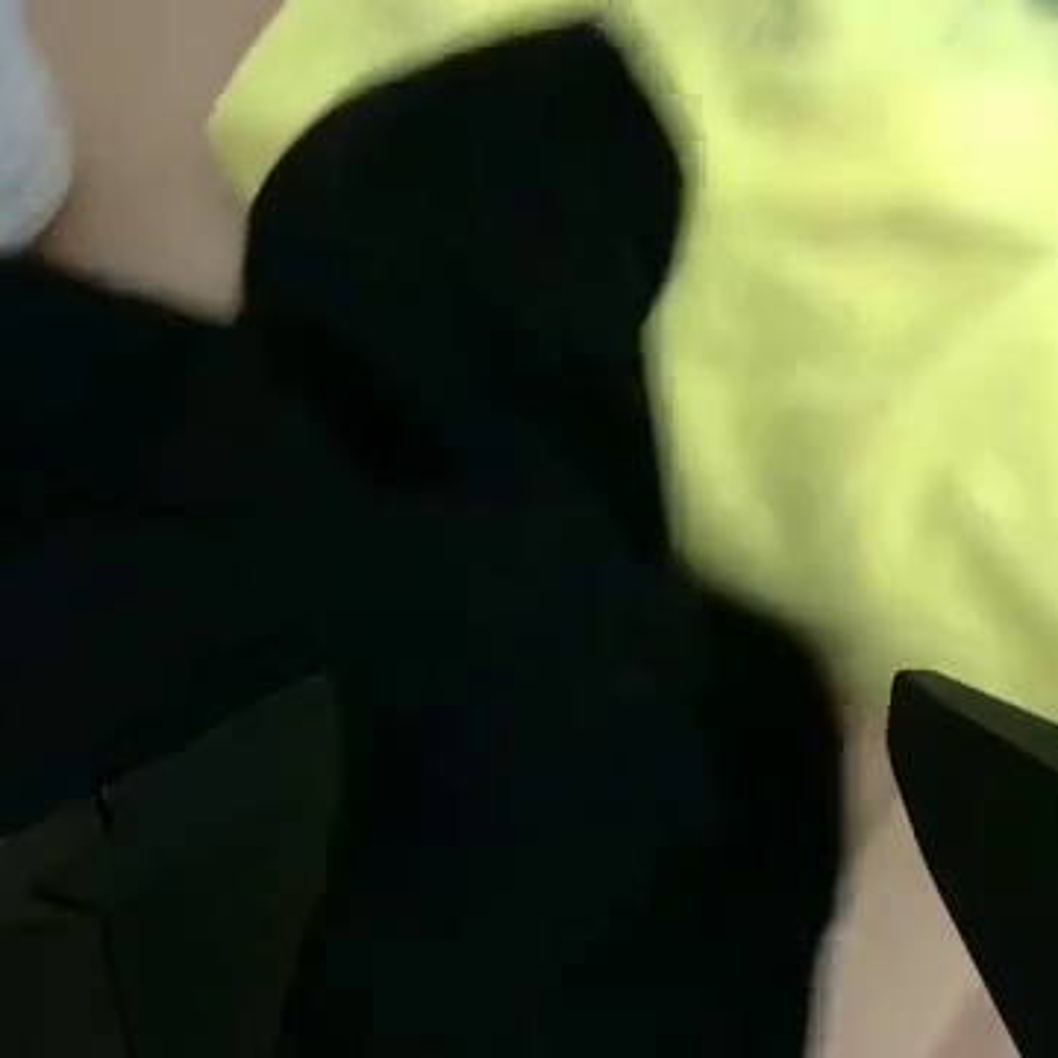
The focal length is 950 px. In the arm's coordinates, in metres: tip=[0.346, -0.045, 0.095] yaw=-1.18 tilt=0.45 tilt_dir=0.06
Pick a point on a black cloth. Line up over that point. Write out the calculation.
Black cloth: at (327, 486)
Going straight down, the gripper lands at: (518, 667)
Offset right in the picture ≈ -0.036 m
Offset up in the picture ≈ 0.035 m
Picture right, in the arm's axes = (cos(yaw), sin(yaw)) = (cos(-1.18), sin(-1.18)) = (0.381, -0.925)
Picture up, in the arm's axes = (-sin(yaw), cos(yaw)) = (0.925, 0.381)
Move = offset right × picture right + offset up × picture up = -0.036 × (0.381, -0.925) + 0.035 × (0.925, 0.381) = (0.019, 0.047) m
Target = tip + move = (0.346, -0.045) + (0.019, 0.047) = (0.365, 0.002) m
Distance to move = √(0.019² + 0.047²) = 0.051 m
Lined up to begin with (within 0.02 m)? 0.051 ≥ 0.02, so no
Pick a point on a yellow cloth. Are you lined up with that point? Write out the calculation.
Yellow cloth: at (1033, 339)
Going straight down, the gripper lands at: (518, 667)
Offset right in the picture ≈ 0.085 m
Offset up in the picture ≈ 0.057 m
Picture right, in the arm's axes = (cos(yaw), sin(yaw)) = (cos(-1.18), sin(-1.18)) = (0.381, -0.925)
Picture up, in the arm's axes = (-sin(yaw), cos(yaw)) = (0.925, 0.381)
Move = offset right × picture right + offset up × picture up = 0.085 × (0.381, -0.925) + 0.057 × (0.925, 0.381) = (0.085, -0.057) m
Target = tip + move = (0.346, -0.045) + (0.085, -0.057) = (0.431, -0.102) m
Distance to move = √(0.085² + (-0.057)²) = 0.102 m
Lined up (within 0.02 m)? 0.102 ≥ 0.02, so no
